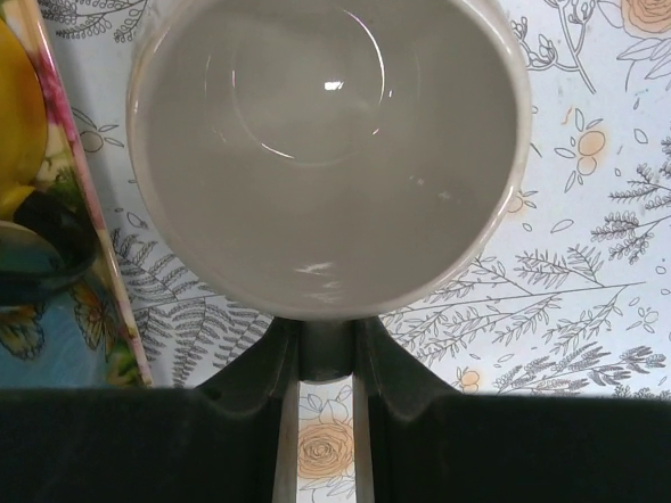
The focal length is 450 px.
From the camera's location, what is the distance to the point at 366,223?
117 millimetres

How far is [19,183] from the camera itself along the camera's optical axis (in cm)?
14.8

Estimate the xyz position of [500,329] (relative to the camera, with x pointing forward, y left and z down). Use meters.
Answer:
(0.230, -0.085, 0.040)

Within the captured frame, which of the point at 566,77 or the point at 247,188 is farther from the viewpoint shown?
the point at 566,77

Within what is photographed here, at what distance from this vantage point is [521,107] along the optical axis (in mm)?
88

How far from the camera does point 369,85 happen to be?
0.11 m

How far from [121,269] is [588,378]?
0.830 ft

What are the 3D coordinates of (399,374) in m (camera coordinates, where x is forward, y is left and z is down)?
(0.085, -0.012, 0.024)

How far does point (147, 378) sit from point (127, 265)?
0.05 metres

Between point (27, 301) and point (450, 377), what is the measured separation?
0.19 m

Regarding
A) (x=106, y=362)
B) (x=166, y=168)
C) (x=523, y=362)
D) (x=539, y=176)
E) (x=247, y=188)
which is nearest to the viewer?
(x=166, y=168)

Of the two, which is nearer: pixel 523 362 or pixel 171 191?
pixel 171 191

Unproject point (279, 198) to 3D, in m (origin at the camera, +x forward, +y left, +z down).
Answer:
(0.116, 0.014, -0.014)

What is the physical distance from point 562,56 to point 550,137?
0.03 metres

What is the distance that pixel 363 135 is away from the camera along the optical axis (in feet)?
0.40

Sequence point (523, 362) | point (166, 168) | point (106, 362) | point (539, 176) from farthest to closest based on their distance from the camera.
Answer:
point (523, 362)
point (539, 176)
point (106, 362)
point (166, 168)

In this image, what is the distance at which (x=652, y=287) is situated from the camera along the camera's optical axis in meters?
0.24

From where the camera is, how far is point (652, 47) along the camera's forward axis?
185 mm

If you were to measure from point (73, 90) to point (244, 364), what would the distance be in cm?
12.8

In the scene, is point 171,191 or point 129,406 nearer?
point 129,406

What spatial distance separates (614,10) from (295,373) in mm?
190

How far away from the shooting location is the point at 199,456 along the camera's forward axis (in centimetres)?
4.1

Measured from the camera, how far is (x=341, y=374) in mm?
126
